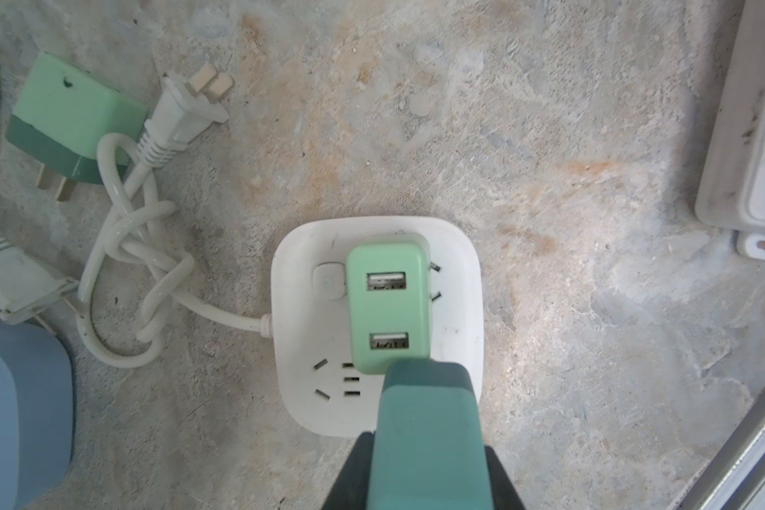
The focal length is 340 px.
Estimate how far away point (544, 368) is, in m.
0.18
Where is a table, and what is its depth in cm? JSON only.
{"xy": [576, 199], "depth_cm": 17.2}
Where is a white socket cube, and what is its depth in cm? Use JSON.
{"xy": [296, 256], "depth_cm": 15.6}
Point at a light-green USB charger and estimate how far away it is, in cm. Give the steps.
Location: (387, 308)
Edges: (349, 310), (429, 305)
Apparent size = sqrt((429 - 349)^2 + (310 - 305)^2) = 80 px
Actual size ≈ 2.6 cm
Depth = focal length * actual size / apparent size = 340 * 2.6 / 80 = 11.1 cm
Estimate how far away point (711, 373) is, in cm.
17.7
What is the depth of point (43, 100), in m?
0.15
